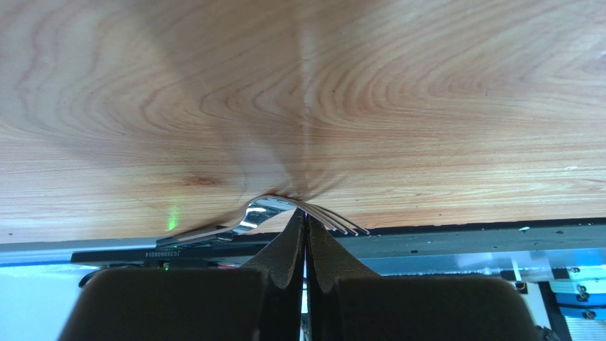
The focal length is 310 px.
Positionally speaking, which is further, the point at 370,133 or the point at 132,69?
the point at 370,133

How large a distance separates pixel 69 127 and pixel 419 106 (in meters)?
0.09

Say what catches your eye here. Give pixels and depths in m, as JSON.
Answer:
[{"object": "fork", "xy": [264, 207], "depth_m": 0.166}]

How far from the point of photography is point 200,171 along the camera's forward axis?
11.6cm

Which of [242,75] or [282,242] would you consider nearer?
[242,75]

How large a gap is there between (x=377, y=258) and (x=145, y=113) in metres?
0.30

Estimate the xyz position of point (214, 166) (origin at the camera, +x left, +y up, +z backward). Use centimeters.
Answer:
(3.4, 0.3, -11.2)

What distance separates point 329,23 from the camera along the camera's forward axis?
2.10 inches

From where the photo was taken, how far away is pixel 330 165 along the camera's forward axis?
11.3 cm

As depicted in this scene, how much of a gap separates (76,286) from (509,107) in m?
0.68

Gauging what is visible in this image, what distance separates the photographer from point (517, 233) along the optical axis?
0.25 m

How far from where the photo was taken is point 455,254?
0.34 meters

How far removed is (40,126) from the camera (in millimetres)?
83

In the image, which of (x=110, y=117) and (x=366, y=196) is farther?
(x=366, y=196)

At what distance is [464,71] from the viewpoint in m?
0.07

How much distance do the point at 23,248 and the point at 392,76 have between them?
1.167 feet

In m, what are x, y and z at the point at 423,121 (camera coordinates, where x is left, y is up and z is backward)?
(-0.032, 0.015, -0.085)

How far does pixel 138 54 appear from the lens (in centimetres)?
5.9
